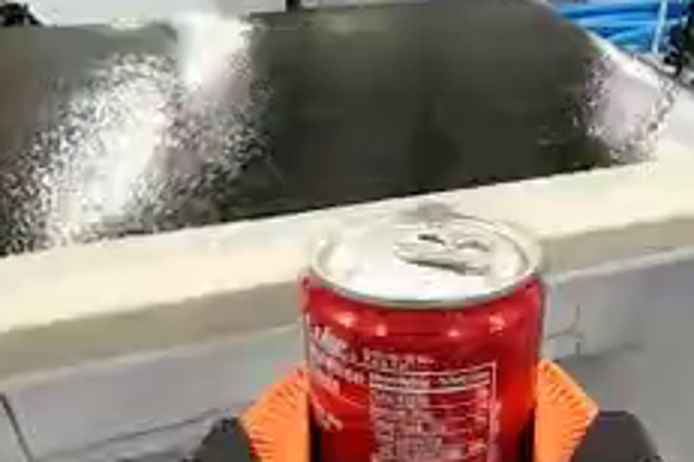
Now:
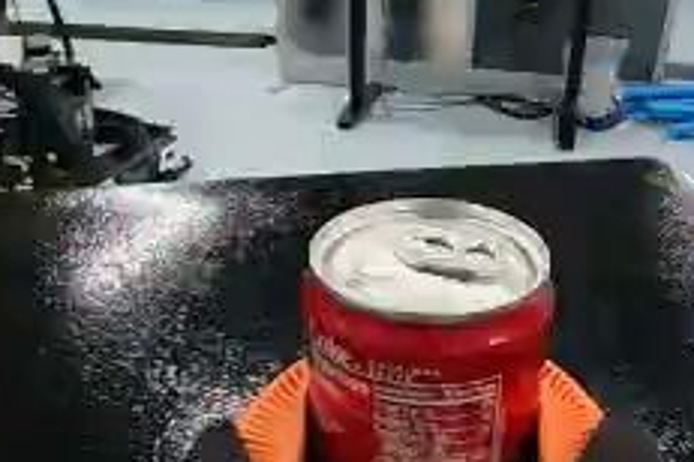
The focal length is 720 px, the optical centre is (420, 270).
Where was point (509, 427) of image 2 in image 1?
moved
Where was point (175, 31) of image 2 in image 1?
out of view
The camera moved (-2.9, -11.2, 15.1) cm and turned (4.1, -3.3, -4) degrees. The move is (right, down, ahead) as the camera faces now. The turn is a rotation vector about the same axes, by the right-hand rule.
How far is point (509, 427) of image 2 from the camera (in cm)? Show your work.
Match in image 1: it moved, so can't triangulate
Depth by eye: about 15.8 cm
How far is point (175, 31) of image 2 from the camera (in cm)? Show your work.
Match in image 1: out of view, so can't triangulate
Depth by eye: about 426.5 cm
